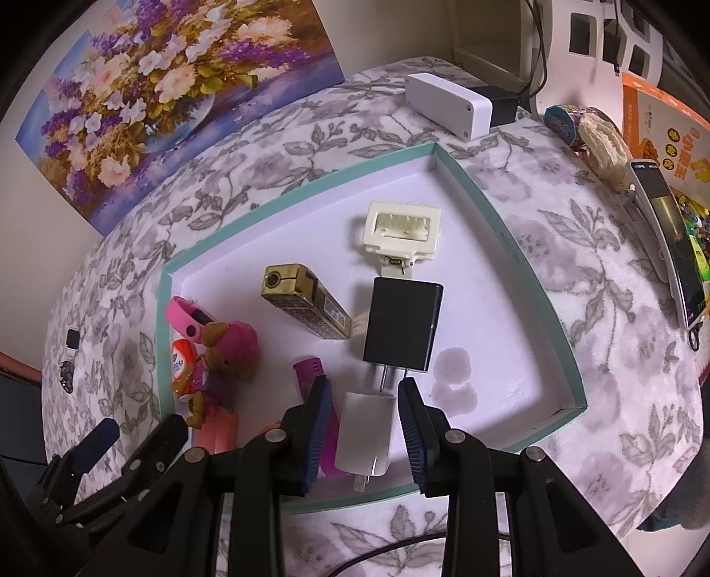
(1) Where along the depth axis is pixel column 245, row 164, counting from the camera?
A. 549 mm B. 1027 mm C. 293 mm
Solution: C.
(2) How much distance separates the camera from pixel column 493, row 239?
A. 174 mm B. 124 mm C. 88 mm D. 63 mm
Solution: A.
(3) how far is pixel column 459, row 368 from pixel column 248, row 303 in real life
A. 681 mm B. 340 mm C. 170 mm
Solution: C.
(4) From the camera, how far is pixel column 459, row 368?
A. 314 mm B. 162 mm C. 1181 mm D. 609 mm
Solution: B.
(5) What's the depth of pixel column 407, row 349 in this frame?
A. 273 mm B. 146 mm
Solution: B.
